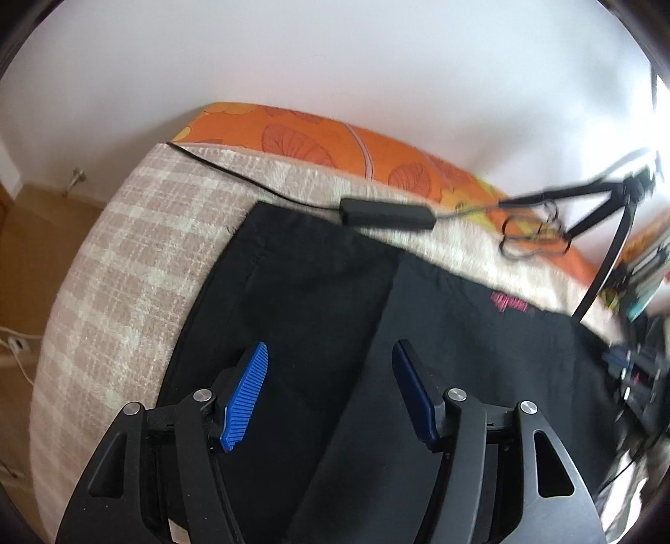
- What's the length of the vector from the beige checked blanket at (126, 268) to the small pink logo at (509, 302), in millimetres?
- 290 mm
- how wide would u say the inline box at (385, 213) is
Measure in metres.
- 0.020 m
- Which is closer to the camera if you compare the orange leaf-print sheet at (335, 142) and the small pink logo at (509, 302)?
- the small pink logo
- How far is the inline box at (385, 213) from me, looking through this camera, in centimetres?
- 17.3 cm
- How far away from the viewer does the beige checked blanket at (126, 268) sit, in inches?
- 5.4 in
